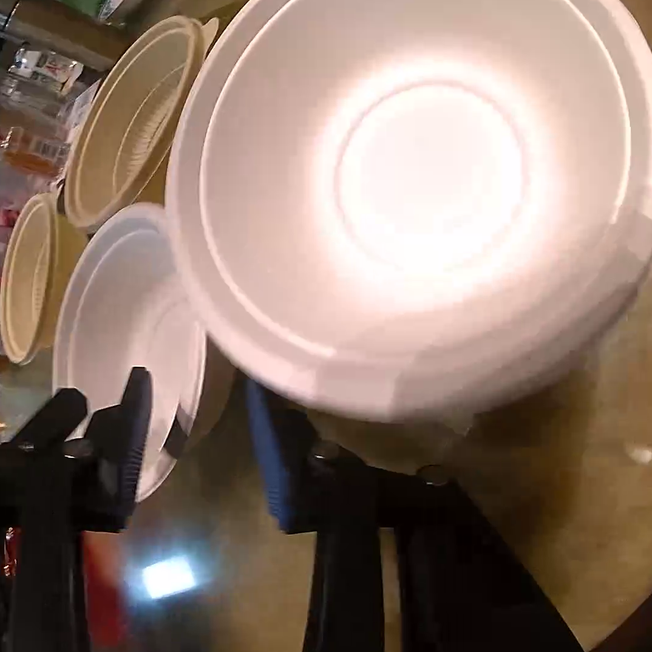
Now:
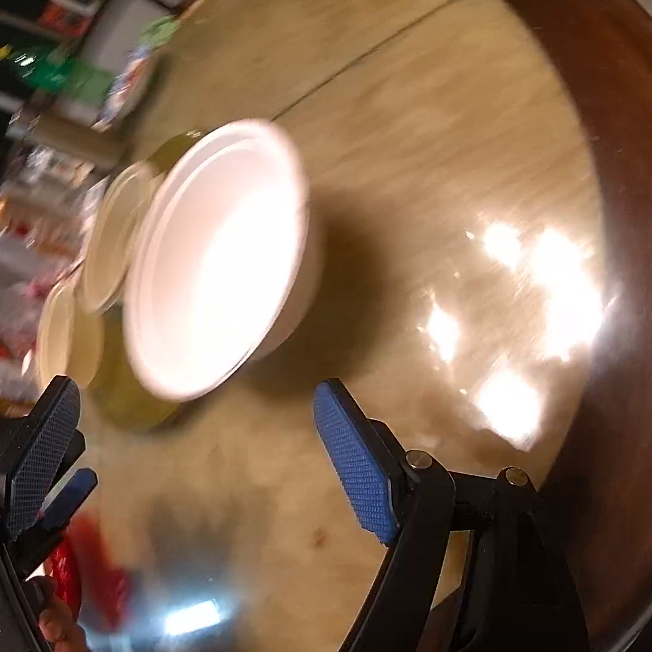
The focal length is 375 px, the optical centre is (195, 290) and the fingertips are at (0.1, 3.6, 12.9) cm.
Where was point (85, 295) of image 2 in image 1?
[69, 210]
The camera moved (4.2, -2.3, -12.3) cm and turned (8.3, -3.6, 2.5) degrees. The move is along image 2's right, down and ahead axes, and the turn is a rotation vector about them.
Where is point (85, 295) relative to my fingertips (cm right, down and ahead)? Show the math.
Same point in image 1: (69, 210)
Lens distortion: too large to triangulate
Depth ≈ 36.8 cm
Right of the camera ≈ -11.1 cm
Down from the camera ≈ 0.5 cm
Offset = (right, down, depth) - fingertips = (-11.1, 0.5, 36.8) - (0.1, 3.6, 12.9) = (-11.2, -3.1, 23.9) cm
Would closing now pinch that exact spot? no
